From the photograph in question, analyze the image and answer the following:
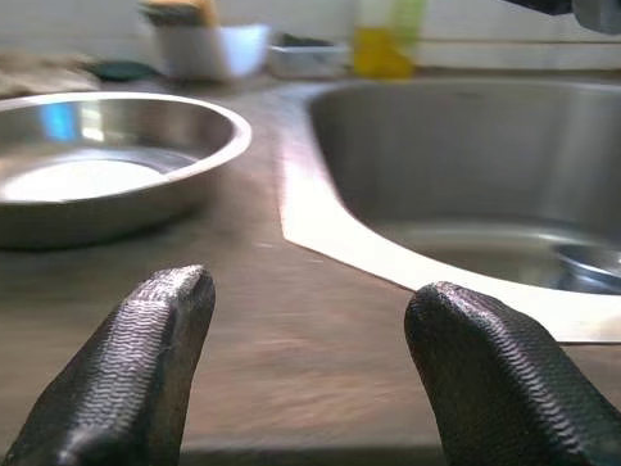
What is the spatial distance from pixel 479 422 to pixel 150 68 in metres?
0.544

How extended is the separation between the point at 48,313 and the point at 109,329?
111 mm

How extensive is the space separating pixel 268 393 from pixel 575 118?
58.9 centimetres

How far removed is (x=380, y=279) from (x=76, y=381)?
14.1 centimetres

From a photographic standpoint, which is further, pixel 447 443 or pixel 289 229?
pixel 289 229

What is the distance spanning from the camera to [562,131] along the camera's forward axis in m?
0.617

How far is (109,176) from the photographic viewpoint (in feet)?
0.902

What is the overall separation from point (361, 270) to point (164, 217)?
3.46 inches

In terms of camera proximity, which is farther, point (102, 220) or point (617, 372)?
point (102, 220)

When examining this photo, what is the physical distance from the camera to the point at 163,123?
0.306 metres

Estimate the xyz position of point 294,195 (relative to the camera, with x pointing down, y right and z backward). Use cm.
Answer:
(-1.8, -0.9, -25.7)

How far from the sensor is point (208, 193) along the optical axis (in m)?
0.251

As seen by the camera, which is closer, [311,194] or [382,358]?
[382,358]

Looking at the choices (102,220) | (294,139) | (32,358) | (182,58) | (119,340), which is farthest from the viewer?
(182,58)

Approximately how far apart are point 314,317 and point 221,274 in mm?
43

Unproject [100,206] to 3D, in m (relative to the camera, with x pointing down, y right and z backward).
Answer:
(-0.010, -0.078, -0.188)

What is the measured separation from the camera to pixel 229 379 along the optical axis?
0.142m

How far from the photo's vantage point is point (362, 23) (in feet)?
1.841

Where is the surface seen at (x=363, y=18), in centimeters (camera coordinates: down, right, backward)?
(-22.7, 5.5, -55.9)

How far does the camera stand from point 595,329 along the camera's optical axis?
0.552ft

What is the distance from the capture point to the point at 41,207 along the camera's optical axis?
0.177 metres

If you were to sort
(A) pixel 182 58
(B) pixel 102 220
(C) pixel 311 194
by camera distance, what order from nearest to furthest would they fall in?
(B) pixel 102 220 < (C) pixel 311 194 < (A) pixel 182 58

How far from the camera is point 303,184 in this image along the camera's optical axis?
0.887ft
